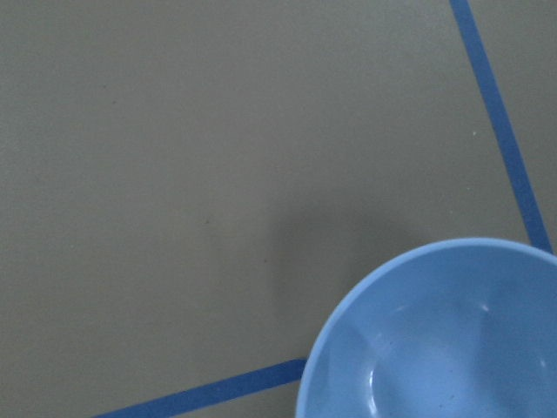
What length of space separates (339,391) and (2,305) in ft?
0.548

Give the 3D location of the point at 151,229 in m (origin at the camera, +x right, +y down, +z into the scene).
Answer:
(-0.063, 0.009, 0.202)

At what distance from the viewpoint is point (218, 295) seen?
0.651 feet

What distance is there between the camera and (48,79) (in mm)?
211

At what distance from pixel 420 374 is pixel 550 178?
0.122 meters

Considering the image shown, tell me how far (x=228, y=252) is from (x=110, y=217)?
6.2 cm

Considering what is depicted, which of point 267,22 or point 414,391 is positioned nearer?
point 414,391

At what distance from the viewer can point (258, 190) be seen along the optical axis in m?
0.205

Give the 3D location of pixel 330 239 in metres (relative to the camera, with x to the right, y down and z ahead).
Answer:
(0.026, 0.014, 0.203)

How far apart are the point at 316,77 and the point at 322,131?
30 millimetres

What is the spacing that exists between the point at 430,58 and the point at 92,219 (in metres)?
0.196

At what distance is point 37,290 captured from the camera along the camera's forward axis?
0.198 meters

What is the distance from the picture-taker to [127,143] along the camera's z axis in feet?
0.681

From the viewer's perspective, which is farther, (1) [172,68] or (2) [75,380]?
(1) [172,68]

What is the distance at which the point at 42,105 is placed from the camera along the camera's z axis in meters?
0.210

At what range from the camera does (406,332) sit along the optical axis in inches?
7.57

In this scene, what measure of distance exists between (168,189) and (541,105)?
0.202 metres

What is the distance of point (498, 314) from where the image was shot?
18.9cm

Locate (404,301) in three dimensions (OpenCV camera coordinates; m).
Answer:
(0.059, 0.043, 0.190)

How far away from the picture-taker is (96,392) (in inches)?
7.57
